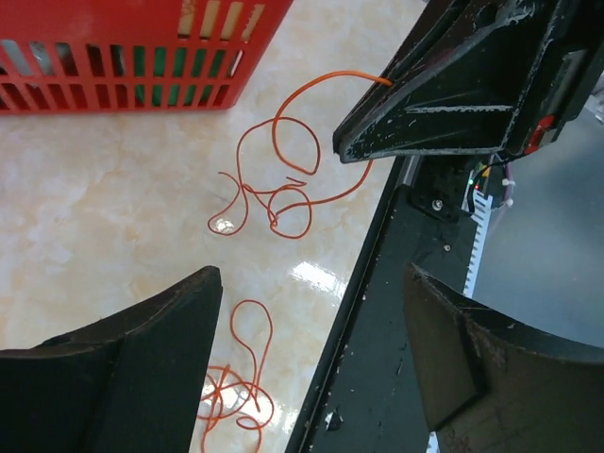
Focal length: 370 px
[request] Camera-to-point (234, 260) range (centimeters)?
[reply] 35.2 centimetres
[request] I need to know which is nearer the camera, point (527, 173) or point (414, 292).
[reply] point (414, 292)
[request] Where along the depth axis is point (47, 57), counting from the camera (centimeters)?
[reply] 25.3 centimetres
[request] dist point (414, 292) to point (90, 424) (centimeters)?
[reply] 9.9 centimetres
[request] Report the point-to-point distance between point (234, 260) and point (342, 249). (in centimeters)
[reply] 11.5 centimetres
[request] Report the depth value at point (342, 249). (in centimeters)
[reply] 39.5 centimetres
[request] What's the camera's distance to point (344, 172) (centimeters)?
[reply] 42.4 centimetres
